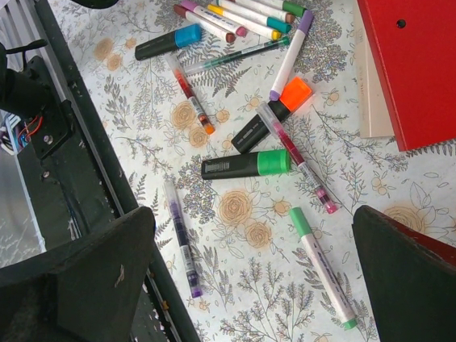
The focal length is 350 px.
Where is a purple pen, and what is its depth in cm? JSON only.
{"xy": [307, 18], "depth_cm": 40.9}
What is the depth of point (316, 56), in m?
0.40
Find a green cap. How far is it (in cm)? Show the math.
Location: (272, 159)
Edge pixels: (256, 164), (289, 160)
Size in the image = √((289 − 256)² + (164 − 160)²) = 33 px
Physical size ≈ 3.6 cm
Distance from the camera = focal length × physical size / size in the image = 350 × 3.6 / 33 = 38.2 cm
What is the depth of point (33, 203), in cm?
51.6
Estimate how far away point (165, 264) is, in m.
0.41
